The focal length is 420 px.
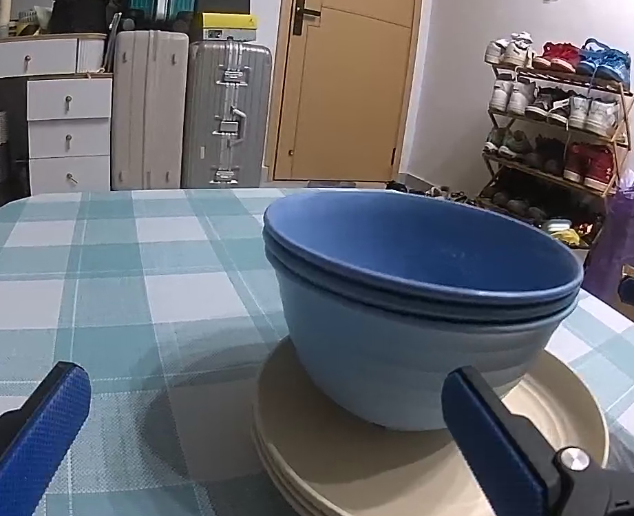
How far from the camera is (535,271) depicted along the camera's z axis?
26.3cm

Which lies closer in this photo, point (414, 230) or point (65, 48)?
point (414, 230)

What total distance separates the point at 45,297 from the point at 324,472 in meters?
0.318

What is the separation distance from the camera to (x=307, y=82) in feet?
8.919

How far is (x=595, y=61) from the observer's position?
157.4 centimetres

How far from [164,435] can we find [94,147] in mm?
1854

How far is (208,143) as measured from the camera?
1.977 meters

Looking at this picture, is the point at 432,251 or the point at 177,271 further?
the point at 177,271

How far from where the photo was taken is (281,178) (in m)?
2.949

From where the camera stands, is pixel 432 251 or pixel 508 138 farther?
pixel 508 138

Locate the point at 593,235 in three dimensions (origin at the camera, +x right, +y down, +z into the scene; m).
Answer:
(1.288, -0.085, 1.644)

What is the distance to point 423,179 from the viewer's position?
3.237 m

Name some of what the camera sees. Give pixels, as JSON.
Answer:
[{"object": "shoe rack", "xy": [558, 129]}]

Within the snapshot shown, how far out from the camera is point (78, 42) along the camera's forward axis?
1487 millimetres

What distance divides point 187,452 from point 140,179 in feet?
6.262

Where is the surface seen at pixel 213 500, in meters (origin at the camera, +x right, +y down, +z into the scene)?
(-0.056, 0.143, 0.213)

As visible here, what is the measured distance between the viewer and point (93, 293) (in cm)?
38.1

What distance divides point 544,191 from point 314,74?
5.519ft
